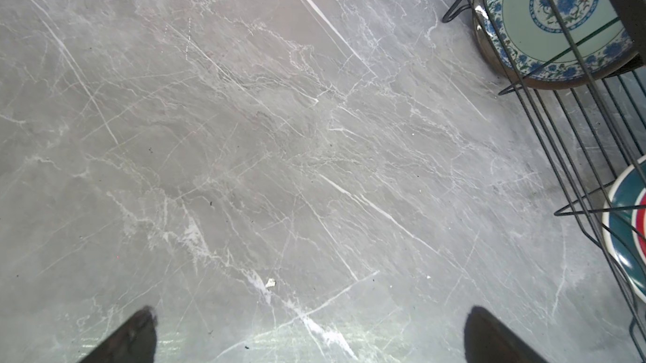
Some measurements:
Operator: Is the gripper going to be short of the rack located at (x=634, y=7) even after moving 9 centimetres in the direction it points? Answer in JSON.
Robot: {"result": true}
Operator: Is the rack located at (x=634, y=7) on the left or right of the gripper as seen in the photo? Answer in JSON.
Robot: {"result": "right"}
